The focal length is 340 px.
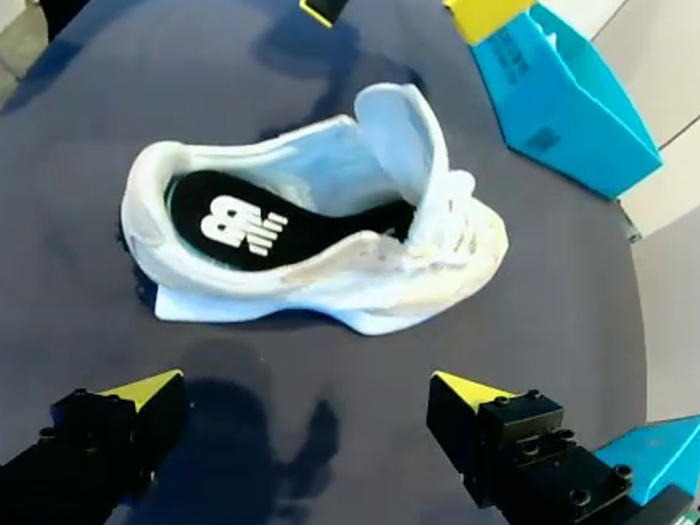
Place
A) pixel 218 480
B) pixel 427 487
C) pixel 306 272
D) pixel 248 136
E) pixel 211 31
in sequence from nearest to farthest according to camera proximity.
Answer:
pixel 306 272 → pixel 218 480 → pixel 427 487 → pixel 248 136 → pixel 211 31

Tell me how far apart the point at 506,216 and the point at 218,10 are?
17.88 inches

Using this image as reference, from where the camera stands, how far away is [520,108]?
0.383 meters

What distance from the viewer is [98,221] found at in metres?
0.214

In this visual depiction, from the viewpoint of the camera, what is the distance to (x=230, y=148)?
17.9 centimetres

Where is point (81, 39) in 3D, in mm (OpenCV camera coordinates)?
(-334, -290, 259)

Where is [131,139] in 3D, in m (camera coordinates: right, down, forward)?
(-0.194, -0.112, 0.244)

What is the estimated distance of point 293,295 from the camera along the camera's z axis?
175 millimetres

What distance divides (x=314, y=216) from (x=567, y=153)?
40.6 cm

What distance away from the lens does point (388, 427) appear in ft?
0.786

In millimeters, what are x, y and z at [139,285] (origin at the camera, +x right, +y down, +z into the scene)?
(-152, 18, 212)

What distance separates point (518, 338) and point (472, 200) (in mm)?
163

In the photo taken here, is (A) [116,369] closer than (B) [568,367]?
Yes

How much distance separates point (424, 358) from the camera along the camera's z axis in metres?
0.268

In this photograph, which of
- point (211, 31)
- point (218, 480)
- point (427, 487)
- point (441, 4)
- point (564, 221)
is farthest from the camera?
point (441, 4)

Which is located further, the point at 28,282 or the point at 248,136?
the point at 248,136

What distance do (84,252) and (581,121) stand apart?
1.823ft

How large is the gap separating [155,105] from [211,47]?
0.367 feet

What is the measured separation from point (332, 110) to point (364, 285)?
8.48 inches

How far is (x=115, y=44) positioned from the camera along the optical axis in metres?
0.272

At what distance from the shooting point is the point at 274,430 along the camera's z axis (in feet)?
0.698

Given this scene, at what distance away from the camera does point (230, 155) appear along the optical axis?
7.02 inches

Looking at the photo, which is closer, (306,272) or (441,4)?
(306,272)
